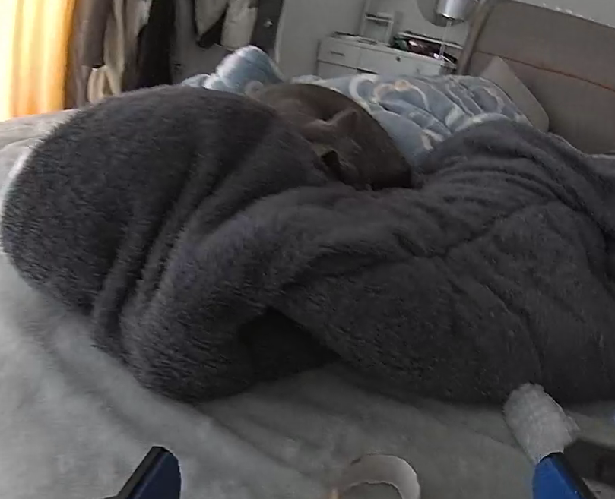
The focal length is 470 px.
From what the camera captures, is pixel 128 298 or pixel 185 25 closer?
pixel 128 298

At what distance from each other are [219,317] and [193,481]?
0.288 ft

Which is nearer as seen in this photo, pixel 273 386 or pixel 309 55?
pixel 273 386

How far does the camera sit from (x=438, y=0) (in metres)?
2.173

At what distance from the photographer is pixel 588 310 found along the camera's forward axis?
0.327 metres

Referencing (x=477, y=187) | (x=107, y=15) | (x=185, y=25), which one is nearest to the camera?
(x=477, y=187)

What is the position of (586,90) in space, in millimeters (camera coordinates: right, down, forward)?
(1076, -687, 1555)

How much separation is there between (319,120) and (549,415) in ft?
1.264

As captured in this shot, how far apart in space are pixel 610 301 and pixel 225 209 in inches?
12.88

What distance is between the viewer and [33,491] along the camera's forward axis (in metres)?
0.196

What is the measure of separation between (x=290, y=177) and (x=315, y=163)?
8.5 cm

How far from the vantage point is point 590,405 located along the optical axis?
1.082 ft

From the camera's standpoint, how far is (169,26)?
155.2cm

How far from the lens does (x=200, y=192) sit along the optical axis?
0.288m

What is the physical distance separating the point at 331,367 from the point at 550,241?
8.64 inches

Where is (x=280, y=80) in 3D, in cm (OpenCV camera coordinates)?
(-4.1, -24.2, 63.5)

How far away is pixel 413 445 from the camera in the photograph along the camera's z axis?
0.272 metres

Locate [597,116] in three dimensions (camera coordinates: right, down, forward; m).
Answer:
(1.096, -0.565, 1.517)

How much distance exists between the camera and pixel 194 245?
25.2 centimetres

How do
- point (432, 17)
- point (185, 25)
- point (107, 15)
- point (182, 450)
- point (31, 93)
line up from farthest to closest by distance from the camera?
point (432, 17) → point (185, 25) → point (31, 93) → point (107, 15) → point (182, 450)

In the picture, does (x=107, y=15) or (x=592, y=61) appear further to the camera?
(x=592, y=61)

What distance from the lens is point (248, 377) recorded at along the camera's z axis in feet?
0.937

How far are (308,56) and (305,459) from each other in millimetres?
2432
